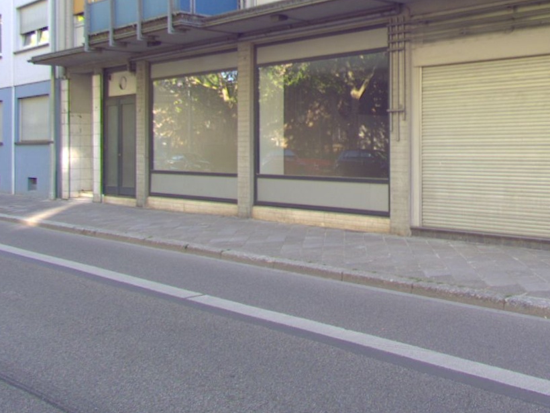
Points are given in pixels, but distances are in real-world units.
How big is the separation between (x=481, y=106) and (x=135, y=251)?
19.3 ft

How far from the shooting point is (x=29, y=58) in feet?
69.7

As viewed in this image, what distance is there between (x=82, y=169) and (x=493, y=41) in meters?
13.6

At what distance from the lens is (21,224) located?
15.8m

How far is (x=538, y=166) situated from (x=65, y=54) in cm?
1248

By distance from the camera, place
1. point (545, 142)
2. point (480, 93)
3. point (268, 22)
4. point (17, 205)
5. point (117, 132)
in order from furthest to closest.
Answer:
point (17, 205), point (117, 132), point (268, 22), point (480, 93), point (545, 142)

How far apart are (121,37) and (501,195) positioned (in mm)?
8621

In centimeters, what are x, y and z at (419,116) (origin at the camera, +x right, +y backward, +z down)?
(224, -1012, -135)

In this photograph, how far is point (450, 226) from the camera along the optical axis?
32.2ft

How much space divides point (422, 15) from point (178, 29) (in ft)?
15.8

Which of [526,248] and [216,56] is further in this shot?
[216,56]

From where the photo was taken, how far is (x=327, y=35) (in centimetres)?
1160

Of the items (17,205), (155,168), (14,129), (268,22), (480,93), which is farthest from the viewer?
(14,129)

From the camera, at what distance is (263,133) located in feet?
44.0

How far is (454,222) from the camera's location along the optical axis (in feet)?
31.9

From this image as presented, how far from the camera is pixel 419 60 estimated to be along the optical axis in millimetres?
10008

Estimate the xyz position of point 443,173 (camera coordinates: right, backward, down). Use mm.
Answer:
(2524, -9849, -472)

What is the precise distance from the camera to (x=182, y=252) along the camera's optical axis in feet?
35.5

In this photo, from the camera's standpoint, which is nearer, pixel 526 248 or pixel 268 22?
pixel 526 248

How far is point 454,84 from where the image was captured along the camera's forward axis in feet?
31.4

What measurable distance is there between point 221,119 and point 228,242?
23.9 feet

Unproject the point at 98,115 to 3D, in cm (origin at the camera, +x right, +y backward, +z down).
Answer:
(-447, -1802, -231)

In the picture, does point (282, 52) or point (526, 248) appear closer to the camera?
point (526, 248)
